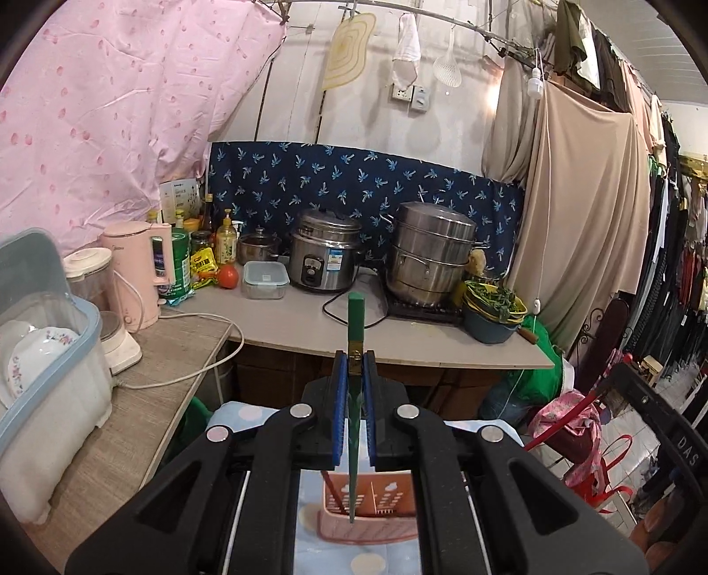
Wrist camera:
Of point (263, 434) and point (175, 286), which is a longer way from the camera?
point (175, 286)
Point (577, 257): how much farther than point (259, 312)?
roughly 9.8in
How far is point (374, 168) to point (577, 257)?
roughly 42.8in
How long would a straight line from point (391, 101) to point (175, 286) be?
roughly 45.3in
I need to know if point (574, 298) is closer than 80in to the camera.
yes
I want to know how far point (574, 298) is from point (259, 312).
roughly 57.7in
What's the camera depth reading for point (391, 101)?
roughly 40.5in
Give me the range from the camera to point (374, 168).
roughly 41.2in
